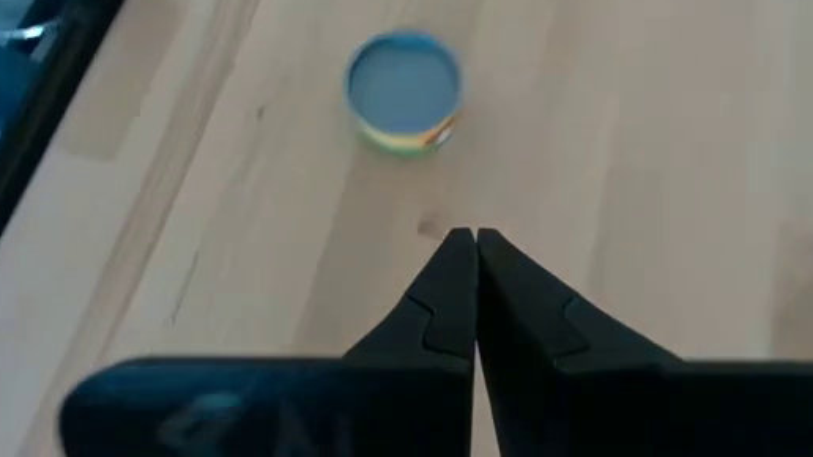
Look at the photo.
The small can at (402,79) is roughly 6 cm across.
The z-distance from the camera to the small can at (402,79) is 29 cm.
